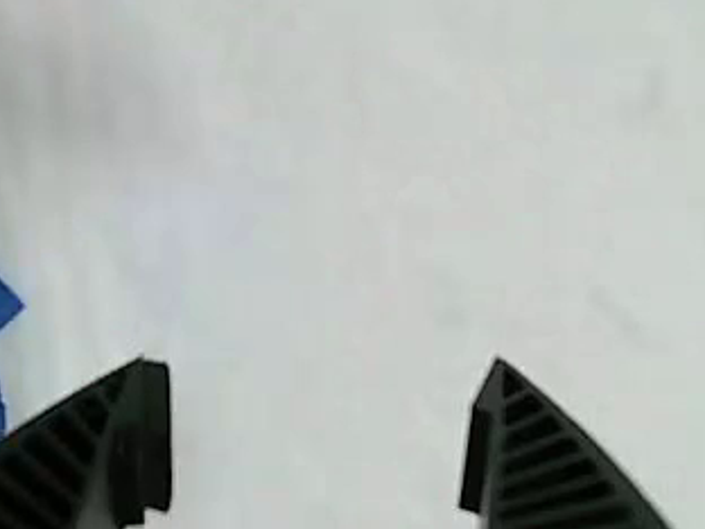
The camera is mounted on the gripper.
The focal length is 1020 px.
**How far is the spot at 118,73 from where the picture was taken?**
17.7 centimetres

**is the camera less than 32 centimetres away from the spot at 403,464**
yes

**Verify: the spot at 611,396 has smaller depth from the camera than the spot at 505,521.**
no

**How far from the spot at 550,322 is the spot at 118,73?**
9.3 centimetres

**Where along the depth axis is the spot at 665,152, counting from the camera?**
19.1 centimetres

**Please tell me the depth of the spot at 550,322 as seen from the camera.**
20.0 centimetres

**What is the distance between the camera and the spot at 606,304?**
20.0 centimetres

